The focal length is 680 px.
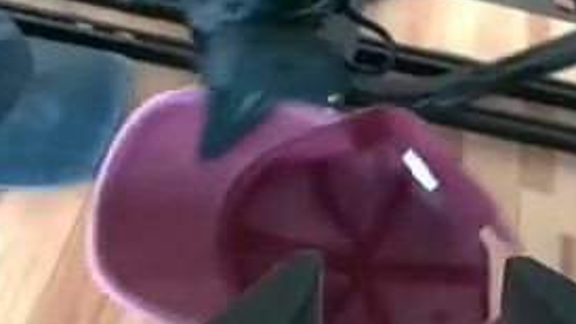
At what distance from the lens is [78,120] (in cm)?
55.7

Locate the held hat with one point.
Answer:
(410, 293)

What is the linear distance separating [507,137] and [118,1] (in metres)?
0.384

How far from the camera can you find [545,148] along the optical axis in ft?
2.023

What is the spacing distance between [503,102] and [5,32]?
0.436m

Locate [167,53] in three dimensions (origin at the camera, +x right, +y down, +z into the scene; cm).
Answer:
(-10.6, -9.7, 63.0)

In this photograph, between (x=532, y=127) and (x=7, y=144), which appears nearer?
(x=7, y=144)

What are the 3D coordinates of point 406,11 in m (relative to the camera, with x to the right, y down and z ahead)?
(0.126, -0.158, 0.708)

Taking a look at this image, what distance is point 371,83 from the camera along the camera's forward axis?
2.033 ft

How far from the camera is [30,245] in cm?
52.7

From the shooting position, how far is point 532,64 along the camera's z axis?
1.789ft

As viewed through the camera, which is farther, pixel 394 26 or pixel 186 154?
pixel 394 26

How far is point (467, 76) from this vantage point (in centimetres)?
58.7

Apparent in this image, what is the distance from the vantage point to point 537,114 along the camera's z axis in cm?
63.0

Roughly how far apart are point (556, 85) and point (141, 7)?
403 mm

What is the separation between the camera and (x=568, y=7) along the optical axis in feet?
6.781

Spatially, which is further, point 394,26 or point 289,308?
point 394,26

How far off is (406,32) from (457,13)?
0.068 metres
